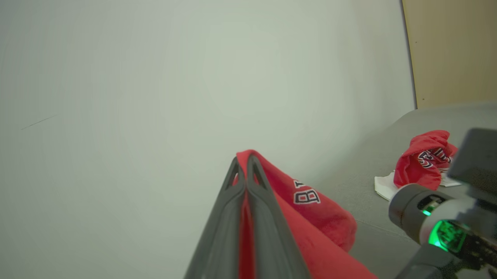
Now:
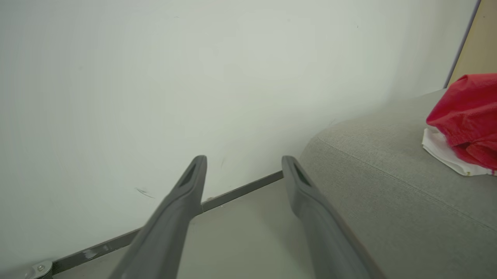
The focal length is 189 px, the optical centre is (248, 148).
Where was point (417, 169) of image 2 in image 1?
[374, 212]
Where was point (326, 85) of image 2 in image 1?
[305, 150]
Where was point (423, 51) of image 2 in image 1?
[376, 93]
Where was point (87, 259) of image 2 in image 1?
out of view
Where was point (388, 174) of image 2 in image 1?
[357, 221]
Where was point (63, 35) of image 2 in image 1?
[122, 185]
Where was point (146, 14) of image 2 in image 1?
[170, 155]
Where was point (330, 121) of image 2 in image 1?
[320, 174]
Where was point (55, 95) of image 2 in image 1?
[119, 225]
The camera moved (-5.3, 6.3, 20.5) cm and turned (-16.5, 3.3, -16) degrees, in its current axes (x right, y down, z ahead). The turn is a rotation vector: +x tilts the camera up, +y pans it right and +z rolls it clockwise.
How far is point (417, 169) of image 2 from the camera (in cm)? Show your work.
Same point in image 1: (374, 212)
Lens distortion: too large to triangulate
Estimated depth ~ 34.5 cm
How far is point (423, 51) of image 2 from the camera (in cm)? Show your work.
Same point in image 1: (376, 93)
Lens distortion: too large to triangulate
Estimated depth ~ 103.9 cm
